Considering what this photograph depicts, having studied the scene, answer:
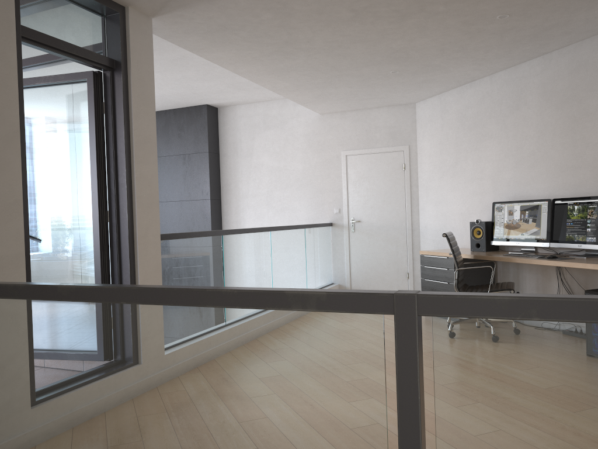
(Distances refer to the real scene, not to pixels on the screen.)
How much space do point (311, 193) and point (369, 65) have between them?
2797 millimetres

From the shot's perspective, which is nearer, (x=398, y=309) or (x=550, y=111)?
(x=398, y=309)

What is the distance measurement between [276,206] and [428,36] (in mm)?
4033

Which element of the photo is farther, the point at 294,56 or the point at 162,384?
the point at 294,56

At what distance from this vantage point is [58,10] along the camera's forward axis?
10.7 feet

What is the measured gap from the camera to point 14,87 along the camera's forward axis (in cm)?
277

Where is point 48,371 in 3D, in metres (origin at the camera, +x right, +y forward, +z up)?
(-0.81, 1.67, -0.47)

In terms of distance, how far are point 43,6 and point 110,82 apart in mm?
612

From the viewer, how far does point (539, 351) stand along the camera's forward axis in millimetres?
1101

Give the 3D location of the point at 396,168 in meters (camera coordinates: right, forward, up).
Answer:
(1.36, 7.22, 0.79)

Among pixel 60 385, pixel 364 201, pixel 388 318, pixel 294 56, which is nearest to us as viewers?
pixel 60 385

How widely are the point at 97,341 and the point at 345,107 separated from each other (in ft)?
20.1

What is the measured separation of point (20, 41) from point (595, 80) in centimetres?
451

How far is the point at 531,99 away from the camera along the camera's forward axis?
17.2ft

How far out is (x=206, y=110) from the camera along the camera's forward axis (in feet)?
26.4

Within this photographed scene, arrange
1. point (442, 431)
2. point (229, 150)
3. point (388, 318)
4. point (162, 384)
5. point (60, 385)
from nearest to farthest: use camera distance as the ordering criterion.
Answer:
point (442, 431) → point (162, 384) → point (60, 385) → point (388, 318) → point (229, 150)

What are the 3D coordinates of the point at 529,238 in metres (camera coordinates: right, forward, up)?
(2.29, 5.14, -0.14)

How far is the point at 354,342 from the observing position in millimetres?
1263

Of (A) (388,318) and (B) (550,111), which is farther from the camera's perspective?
(A) (388,318)

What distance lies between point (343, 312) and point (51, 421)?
42.7 inches

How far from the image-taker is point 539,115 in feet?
16.9

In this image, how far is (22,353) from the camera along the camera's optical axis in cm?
171

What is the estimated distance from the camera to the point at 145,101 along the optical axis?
3.75 m
